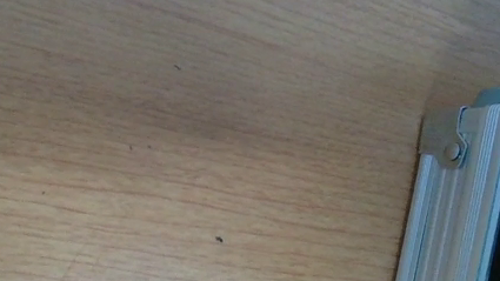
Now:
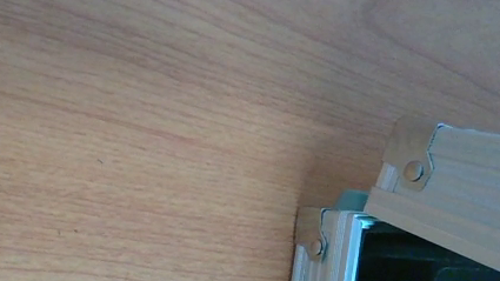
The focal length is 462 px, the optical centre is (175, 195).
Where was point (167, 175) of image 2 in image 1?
[251, 87]
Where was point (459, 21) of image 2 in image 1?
out of view
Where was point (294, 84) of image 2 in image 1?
out of view
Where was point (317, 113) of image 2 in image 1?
[421, 22]
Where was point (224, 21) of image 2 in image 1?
out of view
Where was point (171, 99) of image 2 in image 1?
out of view
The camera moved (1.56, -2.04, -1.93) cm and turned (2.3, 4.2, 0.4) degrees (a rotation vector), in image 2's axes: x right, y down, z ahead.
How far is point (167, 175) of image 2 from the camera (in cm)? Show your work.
Match in image 1: (251, 87)
Lens distortion: small
Without the rotation = (251, 87) rotated by (-2.3, -4.2, -0.4) degrees = (215, 107)
Parallax in y = 107 − 175 = -68 px
Pixels from centre = 107 − 195 = -88 px
Depth = (focal length × move down − pixels from centre × move ahead) ÷ parallax = (462 × (-2.04) − (-88) × (-1.93)) ÷ (-68) = (-942.48 − 169.84) ÷ (-68) = -1112.32 ÷ (-68) = 16.4 cm
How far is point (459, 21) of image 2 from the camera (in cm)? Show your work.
Match in image 1: out of view, so can't triangulate
Depth ≈ 20.4 cm
